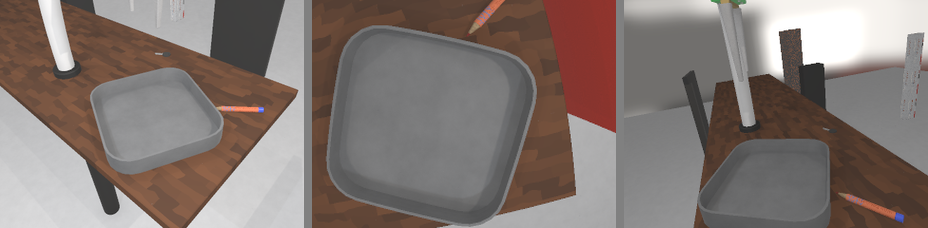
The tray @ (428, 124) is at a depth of 43cm.
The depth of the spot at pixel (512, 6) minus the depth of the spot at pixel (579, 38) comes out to -46cm.
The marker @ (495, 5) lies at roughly 39cm from the camera.
